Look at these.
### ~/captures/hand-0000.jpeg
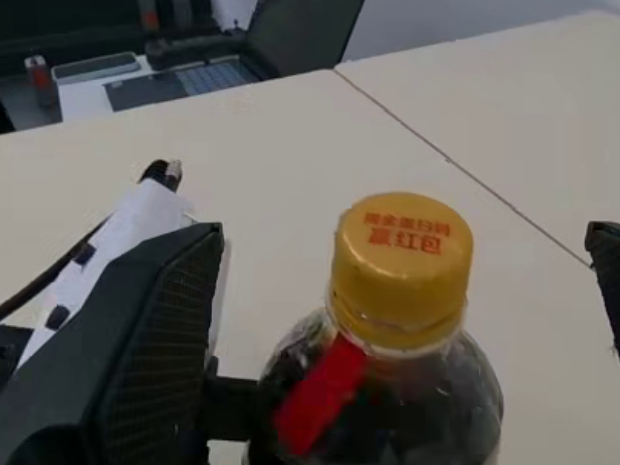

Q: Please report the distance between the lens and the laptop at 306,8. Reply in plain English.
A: Roughly 890 millimetres.
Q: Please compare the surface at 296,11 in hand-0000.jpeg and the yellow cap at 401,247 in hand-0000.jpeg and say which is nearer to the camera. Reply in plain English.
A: It's the yellow cap at 401,247 in hand-0000.jpeg.
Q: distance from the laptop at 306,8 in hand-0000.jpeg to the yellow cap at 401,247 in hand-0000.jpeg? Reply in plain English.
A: 855 millimetres
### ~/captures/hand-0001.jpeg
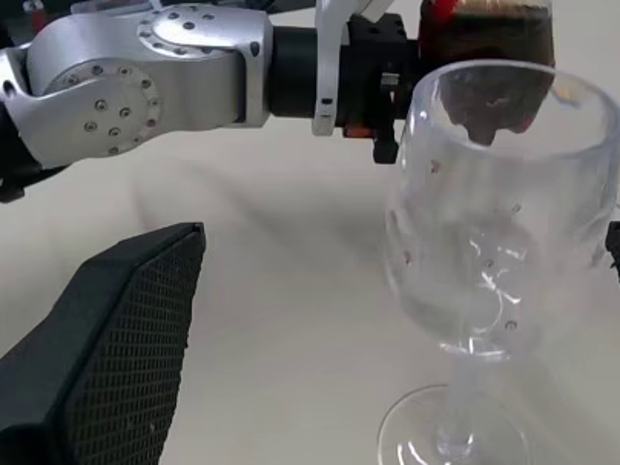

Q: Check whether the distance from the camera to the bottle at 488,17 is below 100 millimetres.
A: Nope.
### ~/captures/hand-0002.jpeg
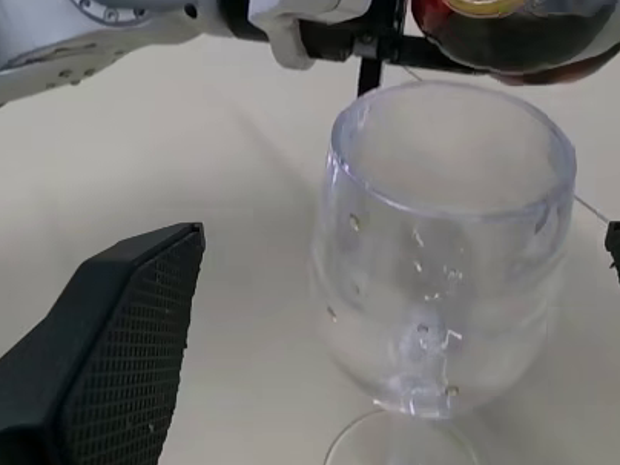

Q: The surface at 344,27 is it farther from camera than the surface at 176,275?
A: Yep.
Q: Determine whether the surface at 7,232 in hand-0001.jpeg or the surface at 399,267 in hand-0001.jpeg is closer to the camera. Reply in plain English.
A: The closer one is the surface at 399,267 in hand-0001.jpeg.
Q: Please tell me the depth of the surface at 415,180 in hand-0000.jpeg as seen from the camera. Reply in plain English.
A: That's 439 millimetres.
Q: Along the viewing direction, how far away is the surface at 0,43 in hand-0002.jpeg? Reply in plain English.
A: Roughly 248 millimetres.
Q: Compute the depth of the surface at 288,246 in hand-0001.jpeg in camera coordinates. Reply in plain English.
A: The surface at 288,246 in hand-0001.jpeg sits about 389 millimetres away.
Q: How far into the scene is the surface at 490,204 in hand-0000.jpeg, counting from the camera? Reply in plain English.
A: 406 millimetres from the camera.
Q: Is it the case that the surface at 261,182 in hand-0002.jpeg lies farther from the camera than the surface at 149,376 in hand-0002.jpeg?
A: Yep.
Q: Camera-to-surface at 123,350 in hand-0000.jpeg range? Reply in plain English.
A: Roughly 67 millimetres from the viewpoint.
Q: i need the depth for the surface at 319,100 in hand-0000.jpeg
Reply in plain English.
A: Its depth is about 567 millimetres.
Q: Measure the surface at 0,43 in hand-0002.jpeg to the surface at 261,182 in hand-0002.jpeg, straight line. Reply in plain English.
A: Estimated: 193 millimetres.
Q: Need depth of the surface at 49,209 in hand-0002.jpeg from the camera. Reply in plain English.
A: Estimated at 402 millimetres.
